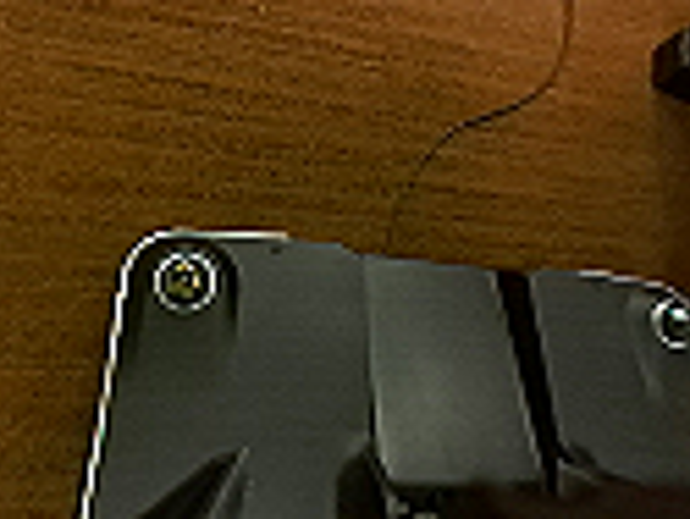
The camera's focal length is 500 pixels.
Question: Would you say the spot at pixel (x=494, y=356) sits under 30 centimetres away from the camera? Answer yes or no.
Answer: no

Question: I want to know how far the spot at pixel (x=311, y=461) is from the spot at pixel (x=494, y=356). Roughly is fine.
Answer: 23 centimetres

Question: Using depth, how far is the spot at pixel (x=378, y=35) from the spot at pixel (x=626, y=234)? Roughly is fine.
Answer: 59 centimetres

Question: Give an estimate of the distance between the spot at pixel (x=135, y=311) and the spot at pixel (x=151, y=345). Roughly is fine.
Answer: 3 centimetres

Question: How far from the camera would you say the spot at pixel (x=626, y=234) is? Roughly is fine.
Answer: 96 centimetres

Question: Tell me how far into the scene the spot at pixel (x=311, y=461) sits, measured from the camera. Roughly is fine.
Answer: 42 centimetres

Question: From this vantage point, how far off is the spot at pixel (x=151, y=345)? Roughly is fine.
Answer: 42 centimetres

